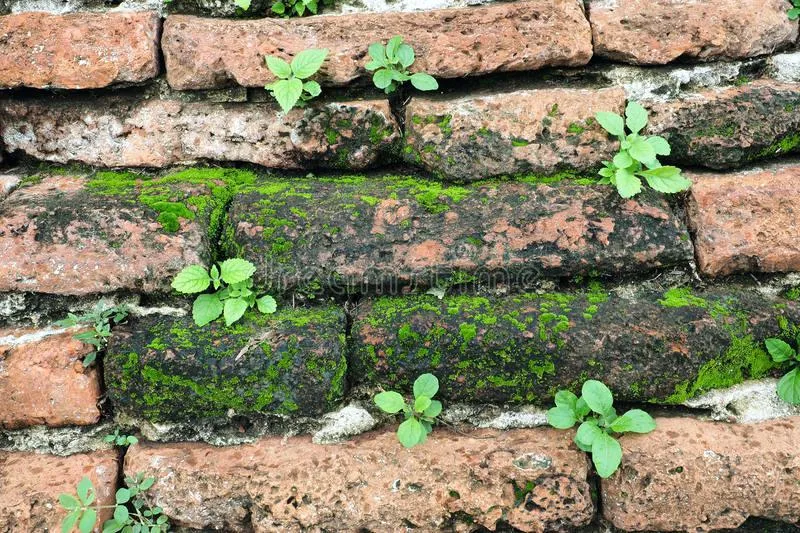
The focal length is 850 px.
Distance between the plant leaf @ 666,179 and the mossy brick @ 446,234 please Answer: 11.1 cm
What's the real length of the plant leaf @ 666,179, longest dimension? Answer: 2.6 cm
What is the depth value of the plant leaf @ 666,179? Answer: 41.5 cm
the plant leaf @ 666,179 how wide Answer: 1.3 cm
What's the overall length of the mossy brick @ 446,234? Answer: 22.5 cm
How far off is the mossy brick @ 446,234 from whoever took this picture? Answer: 41.5 cm
